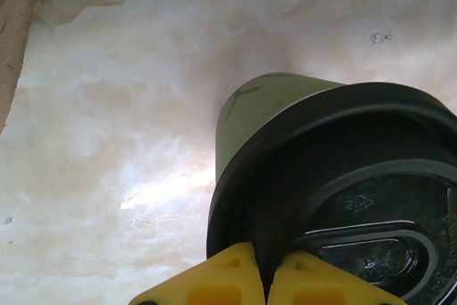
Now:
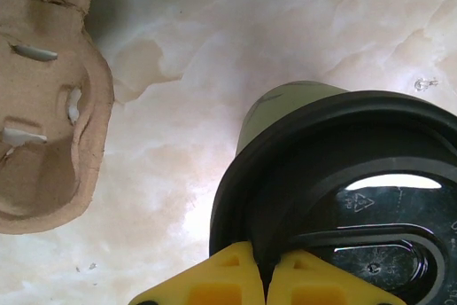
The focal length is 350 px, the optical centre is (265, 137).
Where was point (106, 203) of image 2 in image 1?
[28, 145]
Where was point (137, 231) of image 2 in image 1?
[65, 181]
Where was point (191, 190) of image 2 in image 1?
[131, 135]
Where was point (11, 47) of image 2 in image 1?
out of view
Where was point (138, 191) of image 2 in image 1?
[68, 132]
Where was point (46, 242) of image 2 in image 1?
out of view
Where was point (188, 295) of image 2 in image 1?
on the gripper
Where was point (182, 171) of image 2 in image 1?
[121, 113]
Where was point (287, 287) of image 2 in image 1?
on the gripper
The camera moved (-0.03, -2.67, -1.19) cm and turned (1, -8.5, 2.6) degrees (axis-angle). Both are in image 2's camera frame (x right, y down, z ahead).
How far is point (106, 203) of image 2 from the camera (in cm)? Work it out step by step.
Match in image 1: (28, 145)
Lens distortion: small
Without the rotation = (28, 145) rotated by (-1, 8.5, -2.6) degrees = (98, 159)
Parallax in y = 159 - 203 = -44 px
Pixels from centre = 159 - 137 = 22 px
Depth = (focal length * move down - pixels from centre * move ahead) / parallax = (350 * (-2.67) - 22 * (-1.19)) / (-44) = (-934.5 - (-26.18)) / (-44) = -908.32 / (-44) = 20.6 cm
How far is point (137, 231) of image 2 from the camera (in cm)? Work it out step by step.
Match in image 1: (65, 181)
Lens distortion: small
Without the rotation = (65, 181) rotated by (-1, 8.5, -2.6) degrees = (131, 191)
Parallax in y = 191 - 231 = -40 px
Pixels from centre = 191 - 137 = 54 px
Depth = (focal length * move down - pixels from centre * move ahead) / parallax = (350 * (-2.67) - 54 * (-1.19)) / (-40) = (-934.5 - (-64.26)) / (-40) = -870.24 / (-40) = 21.8 cm
